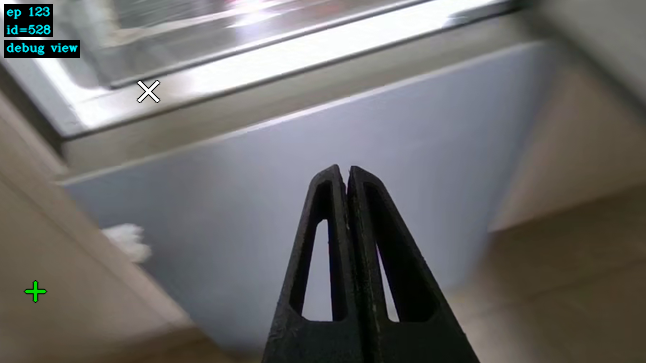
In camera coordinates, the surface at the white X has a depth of forty-eight centimetres.
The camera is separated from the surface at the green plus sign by seventy-four centimetres.
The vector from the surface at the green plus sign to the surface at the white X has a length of forty-seven centimetres.
